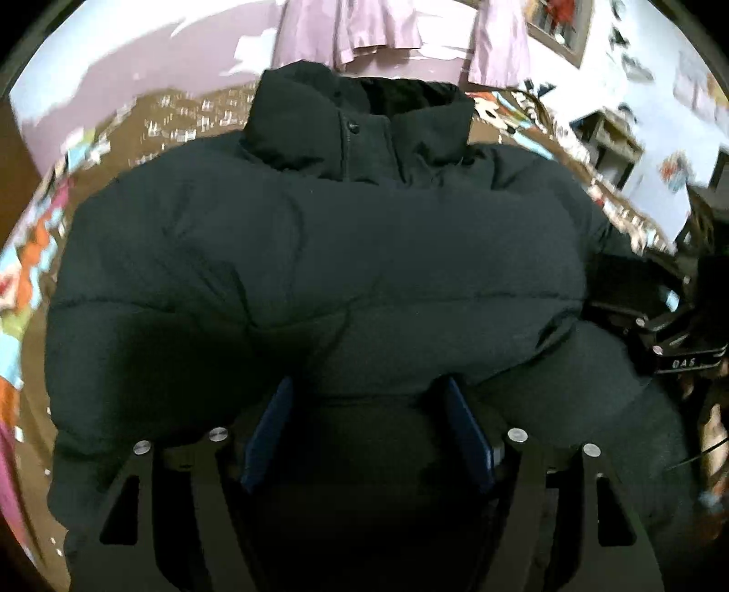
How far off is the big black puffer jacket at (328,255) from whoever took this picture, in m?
0.117

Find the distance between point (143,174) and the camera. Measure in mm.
125

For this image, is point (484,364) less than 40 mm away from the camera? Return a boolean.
false

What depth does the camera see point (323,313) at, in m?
0.110

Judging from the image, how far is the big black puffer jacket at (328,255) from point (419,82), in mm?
242

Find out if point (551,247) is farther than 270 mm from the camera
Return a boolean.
false

